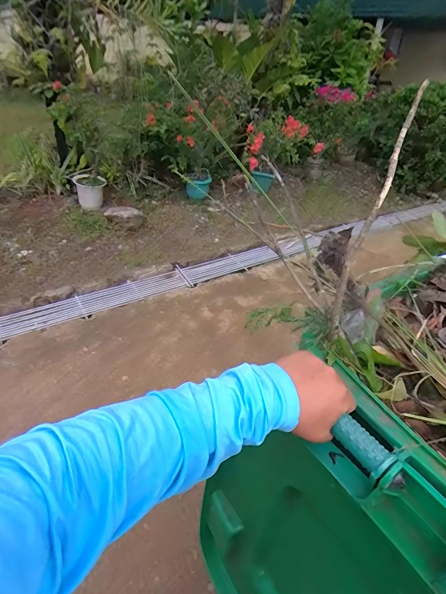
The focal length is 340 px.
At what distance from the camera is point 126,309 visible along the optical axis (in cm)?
199.7

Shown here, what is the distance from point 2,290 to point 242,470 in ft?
5.940

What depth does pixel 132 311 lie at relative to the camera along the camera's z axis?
198.3 centimetres

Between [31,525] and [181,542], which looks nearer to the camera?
[31,525]

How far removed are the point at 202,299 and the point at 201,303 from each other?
4.1 centimetres

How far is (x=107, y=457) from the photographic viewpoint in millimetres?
282

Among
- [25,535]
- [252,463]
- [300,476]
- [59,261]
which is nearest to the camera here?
[25,535]

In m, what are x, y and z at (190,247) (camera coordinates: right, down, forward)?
(-0.240, -0.371, 2.565)

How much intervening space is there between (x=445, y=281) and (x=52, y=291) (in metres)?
1.991

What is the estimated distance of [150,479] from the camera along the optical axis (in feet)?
0.977

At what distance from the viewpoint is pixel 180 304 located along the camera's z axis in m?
2.111

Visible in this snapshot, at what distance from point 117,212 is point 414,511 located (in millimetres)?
2552

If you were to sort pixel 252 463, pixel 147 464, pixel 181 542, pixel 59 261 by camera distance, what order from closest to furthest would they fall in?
pixel 147 464
pixel 252 463
pixel 181 542
pixel 59 261

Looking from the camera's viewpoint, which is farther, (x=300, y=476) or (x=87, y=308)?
(x=87, y=308)

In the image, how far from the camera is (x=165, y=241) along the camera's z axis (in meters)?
2.619

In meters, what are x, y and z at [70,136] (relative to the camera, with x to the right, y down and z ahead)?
(-1.096, -1.160, 2.477)

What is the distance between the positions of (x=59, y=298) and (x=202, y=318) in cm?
85.1

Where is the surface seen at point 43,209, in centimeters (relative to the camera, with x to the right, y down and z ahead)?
(-132.5, -64.7, 253.7)

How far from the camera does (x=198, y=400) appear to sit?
0.339m

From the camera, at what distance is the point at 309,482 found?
0.589 metres

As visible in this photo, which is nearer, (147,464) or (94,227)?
(147,464)

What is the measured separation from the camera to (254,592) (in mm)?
714

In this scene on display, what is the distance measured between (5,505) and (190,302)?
191.3 centimetres
